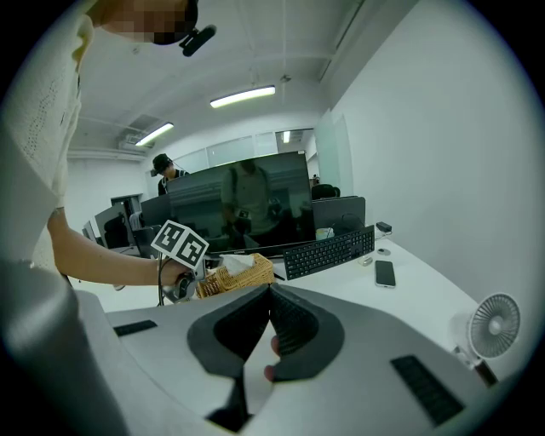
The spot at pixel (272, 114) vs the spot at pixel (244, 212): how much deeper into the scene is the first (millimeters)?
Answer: 1834 mm
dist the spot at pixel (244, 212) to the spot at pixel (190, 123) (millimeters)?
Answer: 3526 mm
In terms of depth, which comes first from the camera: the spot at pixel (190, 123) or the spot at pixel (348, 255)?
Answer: the spot at pixel (348, 255)
